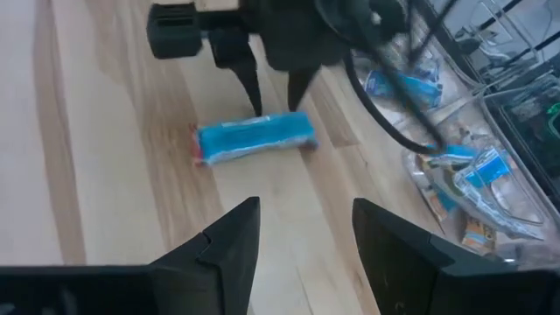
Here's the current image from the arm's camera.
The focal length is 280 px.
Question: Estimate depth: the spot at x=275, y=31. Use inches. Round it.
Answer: 6 inches, roughly.

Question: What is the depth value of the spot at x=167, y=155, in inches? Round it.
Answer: Depth: 9 inches.

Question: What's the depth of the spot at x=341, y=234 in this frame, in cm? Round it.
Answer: About 25 centimeters from the camera.

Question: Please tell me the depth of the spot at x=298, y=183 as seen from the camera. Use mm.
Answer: 259 millimeters from the camera.

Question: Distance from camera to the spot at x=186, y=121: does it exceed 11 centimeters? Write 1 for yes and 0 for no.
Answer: 1

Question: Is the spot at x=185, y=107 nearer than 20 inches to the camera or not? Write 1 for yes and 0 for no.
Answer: 1

